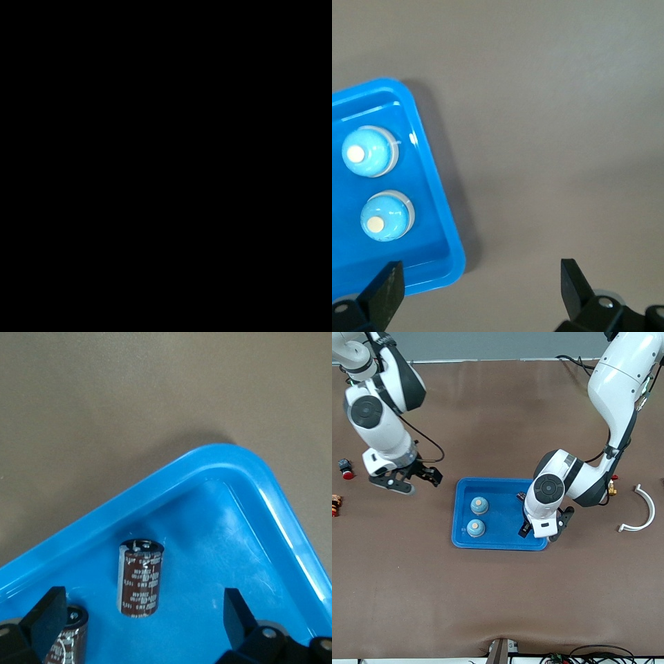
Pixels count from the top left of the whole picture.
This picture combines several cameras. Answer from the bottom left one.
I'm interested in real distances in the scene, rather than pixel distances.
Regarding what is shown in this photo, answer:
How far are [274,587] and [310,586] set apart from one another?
3.5cm

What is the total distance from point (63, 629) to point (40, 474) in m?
0.11

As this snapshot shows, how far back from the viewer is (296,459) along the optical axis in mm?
183

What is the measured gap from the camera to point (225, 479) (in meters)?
0.18

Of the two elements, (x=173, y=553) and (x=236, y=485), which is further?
(x=173, y=553)

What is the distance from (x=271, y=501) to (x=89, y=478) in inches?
4.79

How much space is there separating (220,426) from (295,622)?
157mm

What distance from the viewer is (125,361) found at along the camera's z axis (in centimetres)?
17.5

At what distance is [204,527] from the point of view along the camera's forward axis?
0.19m

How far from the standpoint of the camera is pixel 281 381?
17.4cm

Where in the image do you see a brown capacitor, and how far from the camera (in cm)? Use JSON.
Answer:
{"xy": [139, 575], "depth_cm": 16.9}

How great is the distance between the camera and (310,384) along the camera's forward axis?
17.4cm

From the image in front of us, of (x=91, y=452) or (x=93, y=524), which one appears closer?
(x=93, y=524)

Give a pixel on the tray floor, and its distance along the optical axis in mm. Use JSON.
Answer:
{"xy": [215, 539], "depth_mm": 193}

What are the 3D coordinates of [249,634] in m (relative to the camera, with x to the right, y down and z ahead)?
(0.035, 0.057, 0.111)

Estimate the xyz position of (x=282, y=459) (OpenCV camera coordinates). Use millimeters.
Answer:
(79, -27, 183)

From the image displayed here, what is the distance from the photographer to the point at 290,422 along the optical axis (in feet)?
0.59

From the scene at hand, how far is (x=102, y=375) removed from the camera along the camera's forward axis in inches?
6.98

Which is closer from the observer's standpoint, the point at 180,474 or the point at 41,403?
the point at 180,474
